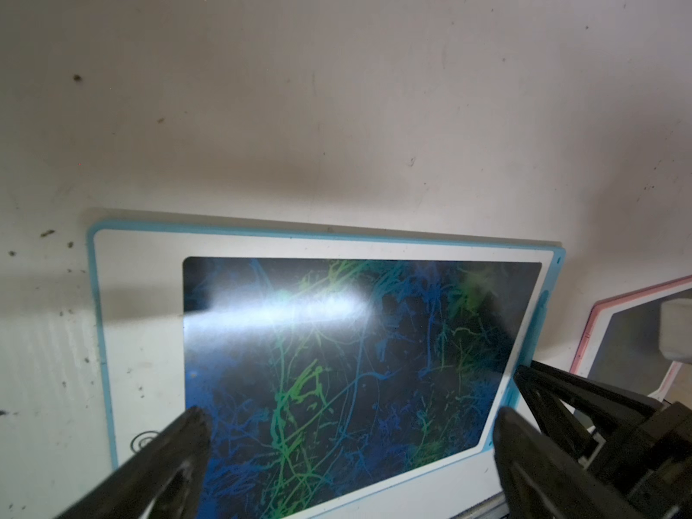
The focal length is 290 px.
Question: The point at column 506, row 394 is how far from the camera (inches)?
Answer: The camera is 10.3 inches from the point at column 506, row 394.

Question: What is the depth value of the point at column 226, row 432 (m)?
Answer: Depth: 0.155 meters.

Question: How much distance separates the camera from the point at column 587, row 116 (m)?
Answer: Depth: 0.191 meters.

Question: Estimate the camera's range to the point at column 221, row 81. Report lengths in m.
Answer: About 0.108 meters.

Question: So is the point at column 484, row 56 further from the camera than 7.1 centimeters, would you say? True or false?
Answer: True.

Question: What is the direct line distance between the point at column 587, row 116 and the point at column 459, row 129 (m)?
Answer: roughly 0.111 meters

